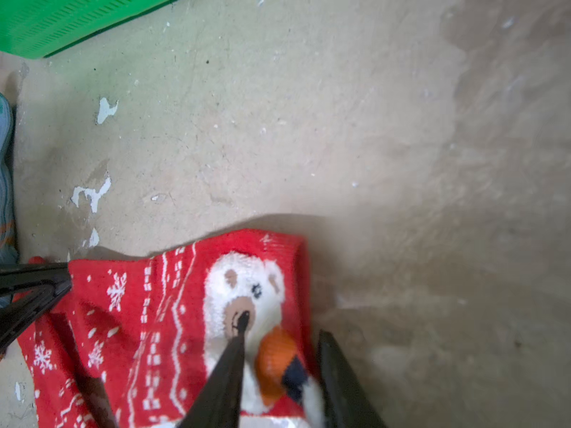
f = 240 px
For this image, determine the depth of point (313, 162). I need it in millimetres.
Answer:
106 millimetres.
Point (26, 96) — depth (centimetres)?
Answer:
27.8 centimetres.
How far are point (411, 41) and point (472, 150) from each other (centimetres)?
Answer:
4.5 centimetres.
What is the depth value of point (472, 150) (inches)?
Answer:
3.2 inches.
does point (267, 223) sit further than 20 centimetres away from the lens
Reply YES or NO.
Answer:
NO.
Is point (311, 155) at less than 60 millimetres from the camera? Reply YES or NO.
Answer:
NO.
